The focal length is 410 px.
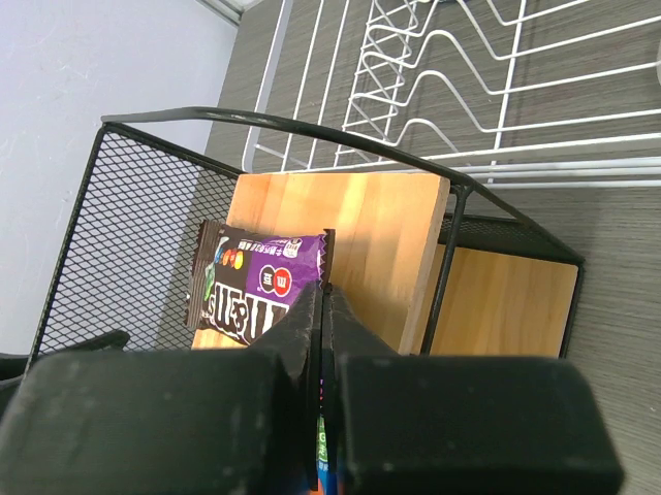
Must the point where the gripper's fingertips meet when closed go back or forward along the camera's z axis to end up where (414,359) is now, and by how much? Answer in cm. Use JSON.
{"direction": "back", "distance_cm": 11.5}

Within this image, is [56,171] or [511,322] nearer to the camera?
[511,322]

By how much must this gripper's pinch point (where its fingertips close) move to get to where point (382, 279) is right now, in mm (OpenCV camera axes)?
(22, -5, 5)

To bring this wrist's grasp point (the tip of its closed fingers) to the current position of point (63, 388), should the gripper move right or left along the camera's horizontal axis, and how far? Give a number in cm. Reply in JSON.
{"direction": "left", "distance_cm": 1.9}

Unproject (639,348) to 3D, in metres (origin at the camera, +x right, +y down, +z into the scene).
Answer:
(0.174, 0.057, 0.226)

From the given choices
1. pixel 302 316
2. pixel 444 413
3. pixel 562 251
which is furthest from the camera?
pixel 562 251

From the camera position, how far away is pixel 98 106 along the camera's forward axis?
64.6 centimetres

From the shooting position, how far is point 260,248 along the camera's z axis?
17.6 centimetres

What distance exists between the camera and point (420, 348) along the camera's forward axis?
15.6cm

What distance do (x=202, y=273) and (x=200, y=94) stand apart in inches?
24.99

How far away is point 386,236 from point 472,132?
0.708 ft

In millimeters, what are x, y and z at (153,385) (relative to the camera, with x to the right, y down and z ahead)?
(-15, 11, 33)

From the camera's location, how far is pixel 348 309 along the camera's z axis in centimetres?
11.5

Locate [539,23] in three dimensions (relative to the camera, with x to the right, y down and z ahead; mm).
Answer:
(156, -169, 301)

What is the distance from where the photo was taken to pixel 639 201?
0.790 ft

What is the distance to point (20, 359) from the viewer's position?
0.35m

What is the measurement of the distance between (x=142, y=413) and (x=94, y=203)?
29.03 inches

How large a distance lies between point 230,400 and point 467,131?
34.2 centimetres

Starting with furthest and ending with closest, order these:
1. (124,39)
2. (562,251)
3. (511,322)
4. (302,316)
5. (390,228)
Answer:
(124,39) > (511,322) > (562,251) > (390,228) > (302,316)

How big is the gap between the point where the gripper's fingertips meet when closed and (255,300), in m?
0.04

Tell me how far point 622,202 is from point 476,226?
104 mm

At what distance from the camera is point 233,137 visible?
0.64 m

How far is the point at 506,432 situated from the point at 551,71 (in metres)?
0.33

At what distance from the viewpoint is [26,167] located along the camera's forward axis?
593 millimetres

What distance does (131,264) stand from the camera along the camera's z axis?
70.7 cm

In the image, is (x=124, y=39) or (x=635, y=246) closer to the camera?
(x=635, y=246)
